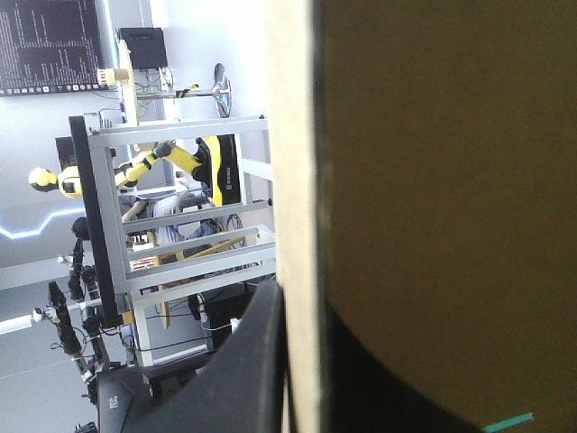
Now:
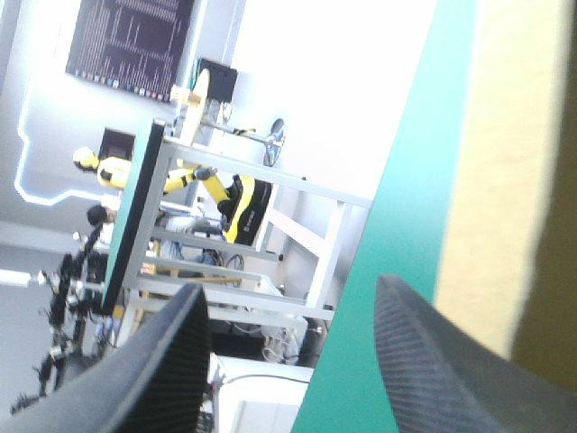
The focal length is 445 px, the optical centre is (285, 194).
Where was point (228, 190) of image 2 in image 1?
[196, 156]
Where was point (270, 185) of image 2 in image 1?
[232, 136]
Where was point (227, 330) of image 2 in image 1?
[243, 291]
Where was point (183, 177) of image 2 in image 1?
[144, 160]
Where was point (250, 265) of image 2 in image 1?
[246, 220]
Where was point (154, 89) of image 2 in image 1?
[86, 81]
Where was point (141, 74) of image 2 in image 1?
[67, 69]
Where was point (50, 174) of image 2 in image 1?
[23, 204]
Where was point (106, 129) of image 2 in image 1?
[57, 139]
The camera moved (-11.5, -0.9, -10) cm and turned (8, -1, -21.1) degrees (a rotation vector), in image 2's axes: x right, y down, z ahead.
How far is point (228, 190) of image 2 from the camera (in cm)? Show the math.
In image 1: (196, 156)
Lens distortion: small
Corrected for the turn = (196, 156) rotated by (-8, 1, 21.1) degrees = (213, 189)
Parallax in x = 213 - 228 = -15 px
Pixels from centre = 213 - 285 = -72 px
Depth = (focal length × move right - pixels from centre × move ahead) / parallax = (445 × (-11.5) - (-72) × (-10)) / (-15) = (-5117.5 - 720) / (-15) = -5837.5 / (-15) = 389.2 cm
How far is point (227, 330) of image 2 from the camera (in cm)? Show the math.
In image 1: (243, 291)
Lens distortion: small
Corrected for the turn = (243, 291) rotated by (-8, 1, 21.1) degrees = (204, 335)
Parallax in x = 204 - 227 = -23 px
Pixels from centre = 204 - 285 = -81 px
Depth = (focal length × move right - pixels from centre × move ahead) / parallax = (445 × (-11.5) - (-81) × (-10)) / (-23) = (-5117.5 - 810) / (-23) = -5927.5 / (-23) = 257.7 cm
